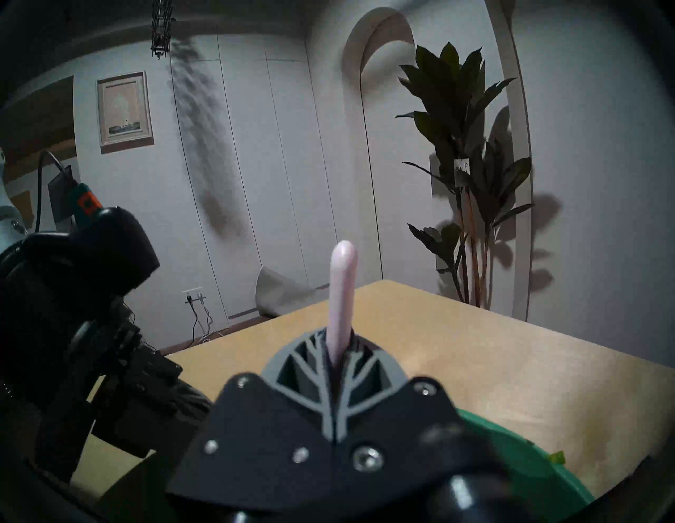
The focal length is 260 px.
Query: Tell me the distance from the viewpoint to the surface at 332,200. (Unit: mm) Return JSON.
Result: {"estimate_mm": 2481}
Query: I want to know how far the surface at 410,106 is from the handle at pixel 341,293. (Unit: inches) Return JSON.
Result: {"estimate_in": 78.1}
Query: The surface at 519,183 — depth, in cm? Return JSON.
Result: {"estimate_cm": 101.3}
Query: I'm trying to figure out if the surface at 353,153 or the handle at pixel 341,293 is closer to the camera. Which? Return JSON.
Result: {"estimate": "handle at pixel 341,293"}
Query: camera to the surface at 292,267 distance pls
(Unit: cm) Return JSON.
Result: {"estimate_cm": 241.1}
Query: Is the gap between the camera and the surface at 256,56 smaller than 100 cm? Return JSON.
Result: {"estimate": false}
